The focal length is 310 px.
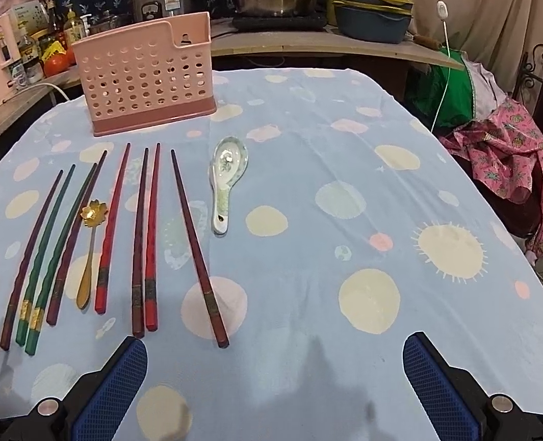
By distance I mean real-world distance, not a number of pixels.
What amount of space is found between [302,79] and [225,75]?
144 mm

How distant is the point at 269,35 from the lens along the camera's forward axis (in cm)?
76.3

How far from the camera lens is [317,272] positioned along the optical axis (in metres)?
0.223

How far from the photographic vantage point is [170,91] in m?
0.389

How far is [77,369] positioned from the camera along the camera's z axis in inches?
6.51

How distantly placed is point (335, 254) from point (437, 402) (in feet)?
0.533

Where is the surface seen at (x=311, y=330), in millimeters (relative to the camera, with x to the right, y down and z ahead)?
(25, 69, 189)

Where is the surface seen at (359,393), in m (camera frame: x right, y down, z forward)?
(0.051, 0.099, 0.158)

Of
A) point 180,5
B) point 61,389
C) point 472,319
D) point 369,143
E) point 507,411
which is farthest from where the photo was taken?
point 180,5

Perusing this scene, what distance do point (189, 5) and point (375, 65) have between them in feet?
2.030

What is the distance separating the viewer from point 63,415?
57 mm

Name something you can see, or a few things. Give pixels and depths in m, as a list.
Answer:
- pink holder (147, 77): 0.365 m
- gold spoon (88, 255): 0.238 m
- china spoon (226, 179): 0.302 m
- chopsticks (139, 248): 0.241 m

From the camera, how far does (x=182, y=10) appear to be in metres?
0.828

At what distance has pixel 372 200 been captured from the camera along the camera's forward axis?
27.8 cm

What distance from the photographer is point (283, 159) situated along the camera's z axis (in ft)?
1.074

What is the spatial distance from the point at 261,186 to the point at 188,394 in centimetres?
19.2

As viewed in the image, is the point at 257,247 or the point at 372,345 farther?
the point at 257,247

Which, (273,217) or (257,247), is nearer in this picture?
(257,247)
